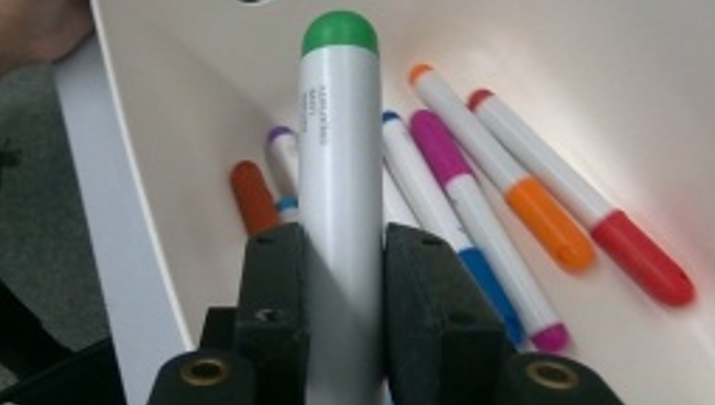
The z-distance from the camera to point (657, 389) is 25.9 cm.
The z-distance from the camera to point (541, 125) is 31.8 cm.
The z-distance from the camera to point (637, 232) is 27.4 cm.
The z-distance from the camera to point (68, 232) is 116.7 cm.
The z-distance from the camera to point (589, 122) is 30.2 cm.
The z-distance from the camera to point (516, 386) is 6.7 cm.
